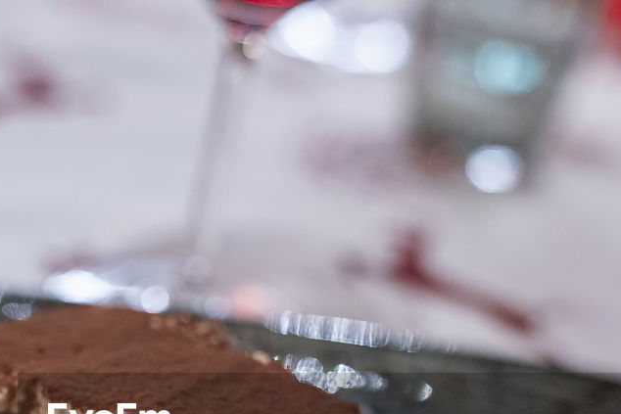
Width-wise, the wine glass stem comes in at 0.3in.
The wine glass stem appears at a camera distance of 25.2in.
